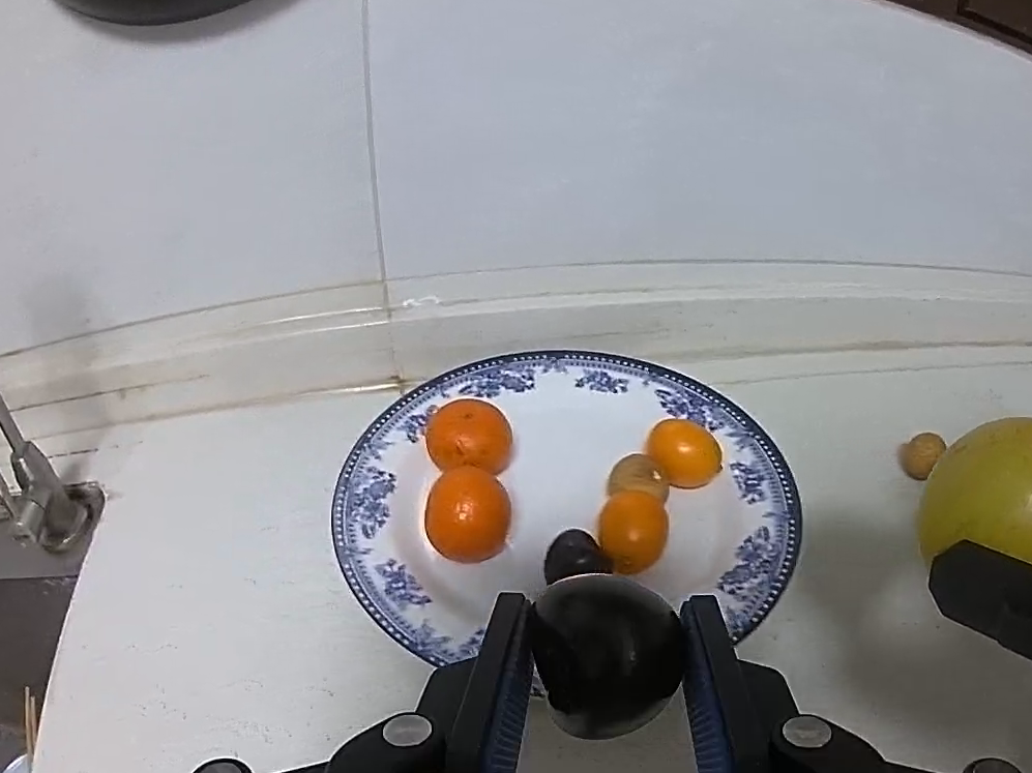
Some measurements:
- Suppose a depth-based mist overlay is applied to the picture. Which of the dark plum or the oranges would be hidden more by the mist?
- the oranges
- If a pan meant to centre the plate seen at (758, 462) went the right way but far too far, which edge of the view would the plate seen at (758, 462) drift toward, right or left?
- left
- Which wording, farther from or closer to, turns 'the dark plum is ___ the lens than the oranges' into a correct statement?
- closer to
